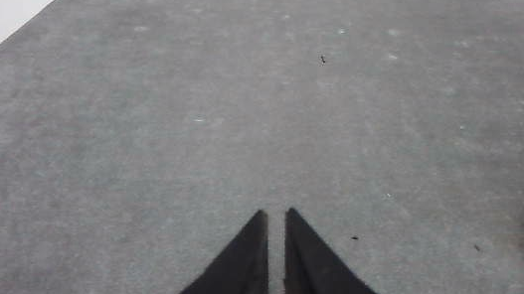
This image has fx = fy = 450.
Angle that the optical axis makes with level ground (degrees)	37
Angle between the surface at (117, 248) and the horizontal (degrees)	0
